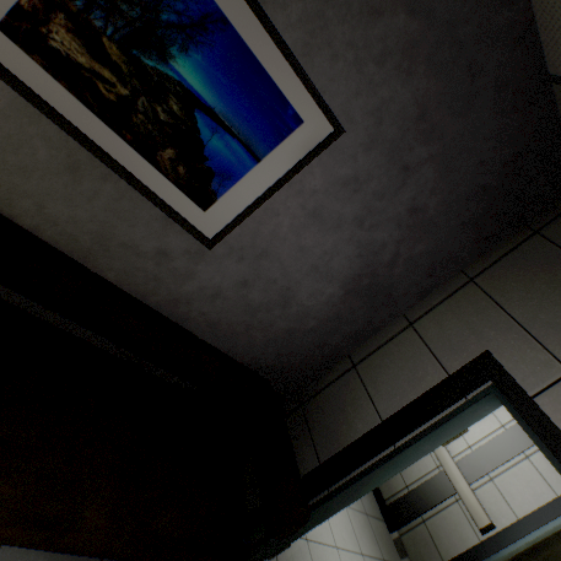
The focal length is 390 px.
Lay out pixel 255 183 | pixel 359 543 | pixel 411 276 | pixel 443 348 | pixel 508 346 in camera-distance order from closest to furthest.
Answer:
pixel 255 183, pixel 508 346, pixel 443 348, pixel 411 276, pixel 359 543

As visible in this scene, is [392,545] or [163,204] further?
[392,545]

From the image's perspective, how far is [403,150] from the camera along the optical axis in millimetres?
2001

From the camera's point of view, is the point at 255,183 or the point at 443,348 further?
the point at 443,348

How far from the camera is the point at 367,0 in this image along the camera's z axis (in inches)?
62.4

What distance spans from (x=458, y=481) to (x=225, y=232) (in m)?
4.53

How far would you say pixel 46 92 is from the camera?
60.5 inches

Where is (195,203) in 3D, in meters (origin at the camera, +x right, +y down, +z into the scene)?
(-0.40, -0.37, 1.91)

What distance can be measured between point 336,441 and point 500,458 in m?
3.26

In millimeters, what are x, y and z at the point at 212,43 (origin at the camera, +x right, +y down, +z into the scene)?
(-262, -931, 1555)

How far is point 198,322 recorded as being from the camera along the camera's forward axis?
2343 mm

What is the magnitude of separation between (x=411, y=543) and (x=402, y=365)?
354 cm

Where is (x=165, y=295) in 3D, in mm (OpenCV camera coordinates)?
(-625, 79, 2184)

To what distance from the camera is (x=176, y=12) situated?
1475 millimetres

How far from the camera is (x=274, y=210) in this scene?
2.04 meters

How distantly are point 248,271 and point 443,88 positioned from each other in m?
1.36

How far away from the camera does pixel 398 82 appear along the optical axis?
1800 mm

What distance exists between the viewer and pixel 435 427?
7.05 ft

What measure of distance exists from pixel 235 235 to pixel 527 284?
5.68 ft

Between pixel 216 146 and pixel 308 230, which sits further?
pixel 308 230

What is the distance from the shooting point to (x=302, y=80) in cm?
168

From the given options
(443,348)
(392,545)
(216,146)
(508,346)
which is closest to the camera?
(216,146)

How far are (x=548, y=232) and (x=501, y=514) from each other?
3605mm
